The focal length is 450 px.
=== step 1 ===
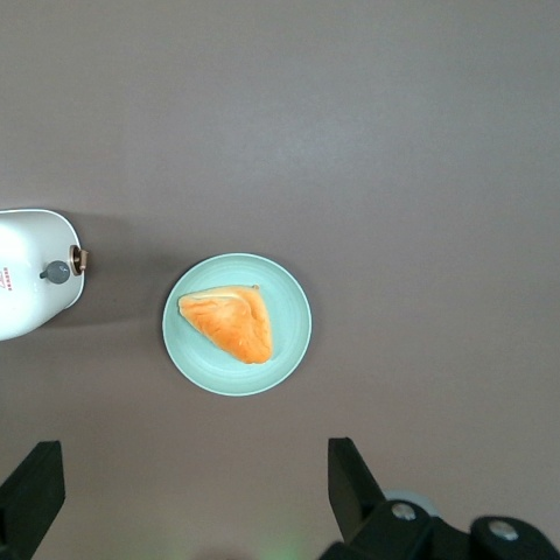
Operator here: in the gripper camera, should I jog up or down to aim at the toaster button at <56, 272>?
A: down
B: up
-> B
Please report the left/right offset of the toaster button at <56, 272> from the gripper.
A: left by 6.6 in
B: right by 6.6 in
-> A
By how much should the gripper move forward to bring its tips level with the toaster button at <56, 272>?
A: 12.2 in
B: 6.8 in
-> A
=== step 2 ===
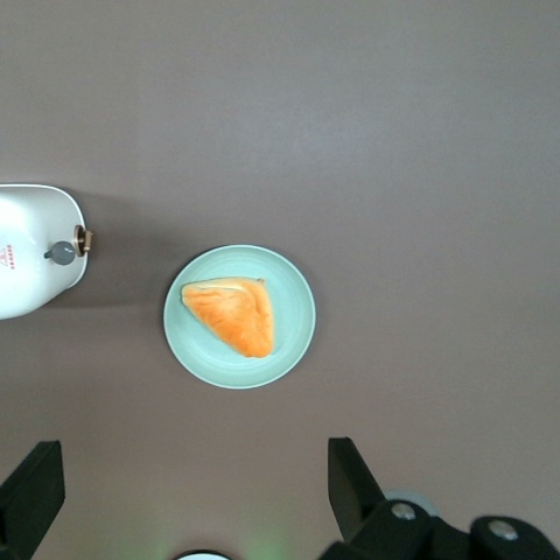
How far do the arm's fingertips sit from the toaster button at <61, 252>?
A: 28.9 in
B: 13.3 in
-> B
